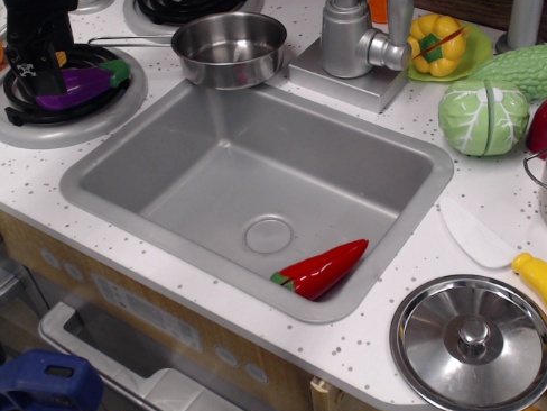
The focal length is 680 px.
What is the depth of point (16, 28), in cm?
46.1
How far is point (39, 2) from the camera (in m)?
0.472
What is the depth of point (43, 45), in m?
0.473
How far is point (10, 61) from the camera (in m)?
0.471
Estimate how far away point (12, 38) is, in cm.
45.4
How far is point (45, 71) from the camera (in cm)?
48.2
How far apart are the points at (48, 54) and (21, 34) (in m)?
0.022
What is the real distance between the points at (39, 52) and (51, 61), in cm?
1.0
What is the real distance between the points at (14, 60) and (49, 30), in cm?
7.6
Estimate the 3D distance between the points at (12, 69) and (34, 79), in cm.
2.1
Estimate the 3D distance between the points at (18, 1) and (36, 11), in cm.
1.2
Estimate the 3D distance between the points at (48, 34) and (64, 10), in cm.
7.3
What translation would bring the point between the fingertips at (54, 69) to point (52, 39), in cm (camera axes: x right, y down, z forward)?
-0.7, -2.5, 1.2
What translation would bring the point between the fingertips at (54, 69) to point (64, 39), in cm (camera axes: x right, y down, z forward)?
0.2, -2.6, 1.4
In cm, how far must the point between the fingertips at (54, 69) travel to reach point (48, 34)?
3.1
